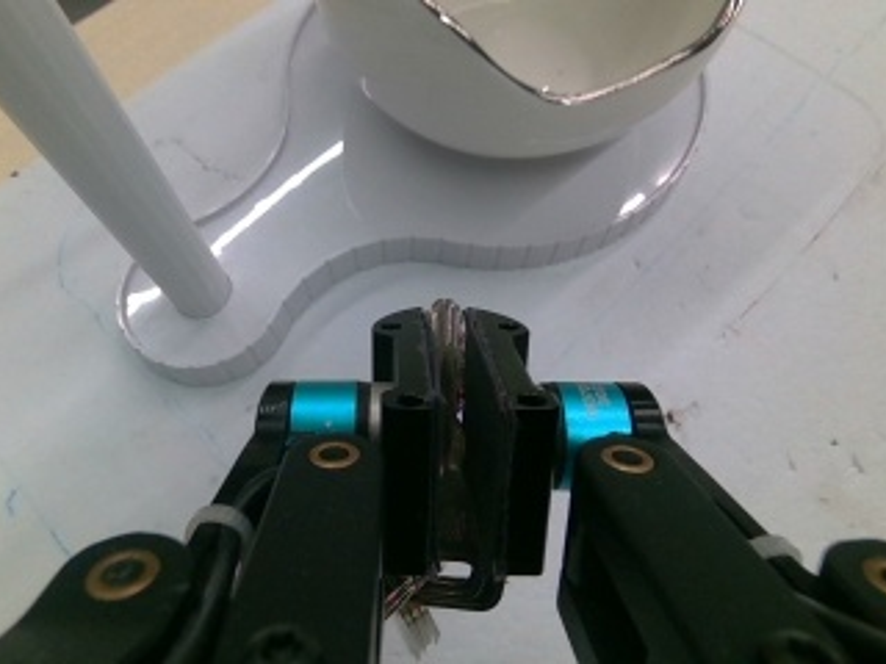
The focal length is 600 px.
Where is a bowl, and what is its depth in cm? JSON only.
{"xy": [463, 81], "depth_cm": 16.4}
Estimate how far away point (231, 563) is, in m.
0.06
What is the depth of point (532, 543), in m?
0.08
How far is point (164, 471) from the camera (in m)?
0.20
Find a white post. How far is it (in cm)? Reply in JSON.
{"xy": [9, 37], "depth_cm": 10.3}
